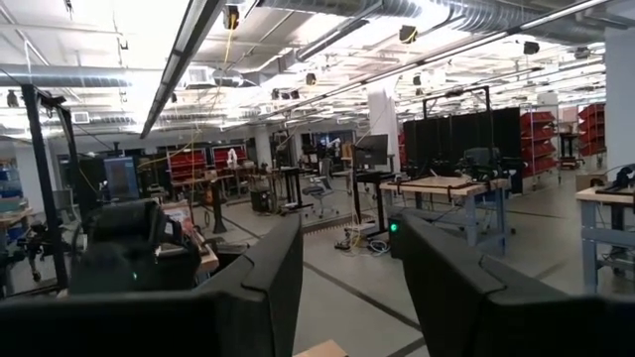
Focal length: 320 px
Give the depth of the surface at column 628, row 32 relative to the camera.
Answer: approximately 4.44 m
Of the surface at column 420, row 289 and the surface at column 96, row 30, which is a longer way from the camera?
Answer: the surface at column 96, row 30
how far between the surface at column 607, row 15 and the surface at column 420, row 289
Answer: approximately 6.19 m
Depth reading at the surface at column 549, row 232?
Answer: approximately 4.06 m
